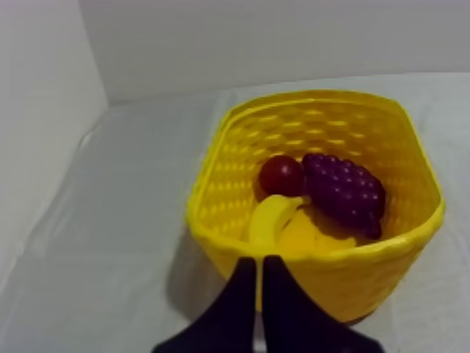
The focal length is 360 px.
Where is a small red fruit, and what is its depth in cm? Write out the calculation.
Pixel: (280, 176)
Edges: (258, 176), (303, 176)
Size in pixels = 303 − 258 = 45 px
Physical size ≈ 4.9 cm
Depth = focal length × physical size / size in pixels = 360 × 4.9 / 45 = 39.2 cm
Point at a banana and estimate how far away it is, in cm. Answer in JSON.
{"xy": [270, 221], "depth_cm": 34.3}
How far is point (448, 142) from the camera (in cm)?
47.0
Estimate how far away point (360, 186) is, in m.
0.36
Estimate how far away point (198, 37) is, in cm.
65.3
